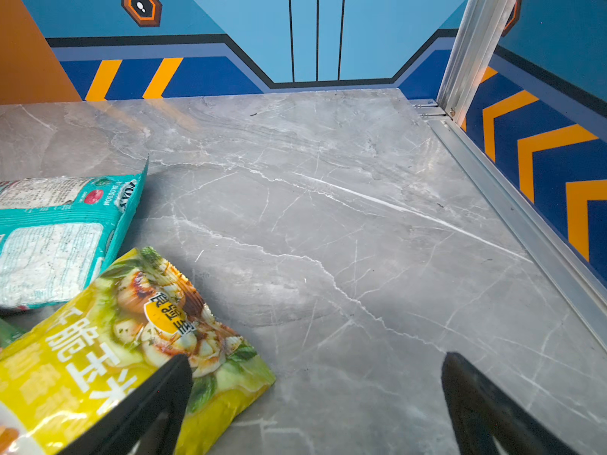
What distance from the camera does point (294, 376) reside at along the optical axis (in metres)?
0.161

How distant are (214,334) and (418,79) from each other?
0.460 meters

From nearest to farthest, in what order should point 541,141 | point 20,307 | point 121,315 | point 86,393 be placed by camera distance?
point 86,393
point 121,315
point 20,307
point 541,141

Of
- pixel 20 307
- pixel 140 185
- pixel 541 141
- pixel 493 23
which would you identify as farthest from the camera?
pixel 493 23

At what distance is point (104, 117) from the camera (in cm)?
36.8

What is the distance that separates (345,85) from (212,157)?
25.1 cm

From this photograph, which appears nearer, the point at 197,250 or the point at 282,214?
the point at 197,250

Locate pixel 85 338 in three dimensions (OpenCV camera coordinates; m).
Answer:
(-0.107, 0.051, 0.133)

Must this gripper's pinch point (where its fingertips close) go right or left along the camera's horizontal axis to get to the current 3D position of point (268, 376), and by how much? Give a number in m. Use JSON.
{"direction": "left", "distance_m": 0.024}

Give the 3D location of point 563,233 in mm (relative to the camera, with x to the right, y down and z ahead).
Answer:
(294, 7, 274)

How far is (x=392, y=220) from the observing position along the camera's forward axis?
0.783 ft

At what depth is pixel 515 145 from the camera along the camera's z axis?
1.064 feet

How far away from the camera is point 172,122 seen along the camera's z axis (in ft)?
1.172

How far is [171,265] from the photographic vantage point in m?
0.190

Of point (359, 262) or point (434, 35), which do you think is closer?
point (359, 262)

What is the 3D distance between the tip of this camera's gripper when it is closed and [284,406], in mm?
76

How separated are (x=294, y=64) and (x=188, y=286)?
346 mm

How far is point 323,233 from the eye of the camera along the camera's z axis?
23.0 centimetres

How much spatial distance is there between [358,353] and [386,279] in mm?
58

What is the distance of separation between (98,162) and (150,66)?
165 millimetres

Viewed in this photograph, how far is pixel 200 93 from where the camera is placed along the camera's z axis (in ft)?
1.327

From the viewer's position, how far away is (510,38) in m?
0.318

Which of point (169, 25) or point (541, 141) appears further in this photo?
point (169, 25)

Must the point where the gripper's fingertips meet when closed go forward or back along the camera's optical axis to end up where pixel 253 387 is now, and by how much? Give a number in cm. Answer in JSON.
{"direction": "forward", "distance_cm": 4.8}

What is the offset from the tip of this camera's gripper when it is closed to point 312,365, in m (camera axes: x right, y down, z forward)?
(0.002, 0.034, 0.069)

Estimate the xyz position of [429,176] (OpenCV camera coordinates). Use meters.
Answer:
(0.141, -0.054, 0.277)

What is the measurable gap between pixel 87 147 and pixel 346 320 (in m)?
0.359
